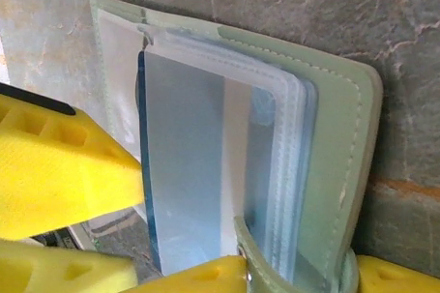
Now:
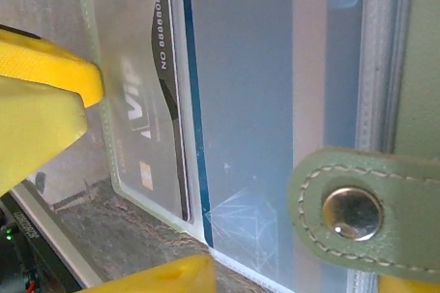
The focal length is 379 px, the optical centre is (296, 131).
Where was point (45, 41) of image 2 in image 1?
[79, 115]
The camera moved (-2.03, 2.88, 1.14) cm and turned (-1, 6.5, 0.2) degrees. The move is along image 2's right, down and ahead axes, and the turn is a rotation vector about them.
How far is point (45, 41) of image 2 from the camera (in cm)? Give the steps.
In image 1: (79, 115)
Lens distortion: small
Without the rotation = (79, 115) rotated by (1, -6.5, -0.2) degrees = (17, 108)
Disparity in y = 108 - 41 = 67 px
Pixels from centre = 108 - 131 = -23 px
Depth = (focal length * move down - pixels from centre * move ahead) / disparity = (379 * 2.88 - (-23) * 1.14) / 67 = (1091.52 - (-26.22)) / 67 = 1117.74 / 67 = 16.7 cm
